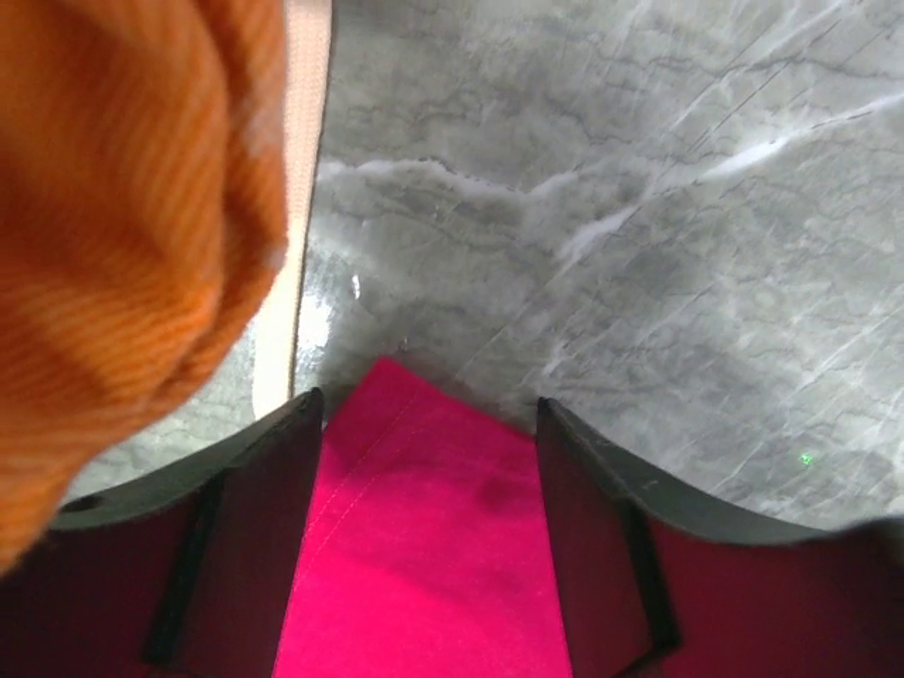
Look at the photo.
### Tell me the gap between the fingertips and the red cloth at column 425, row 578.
6.1 centimetres

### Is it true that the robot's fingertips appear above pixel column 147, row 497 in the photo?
yes

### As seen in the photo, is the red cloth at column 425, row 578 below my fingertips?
yes

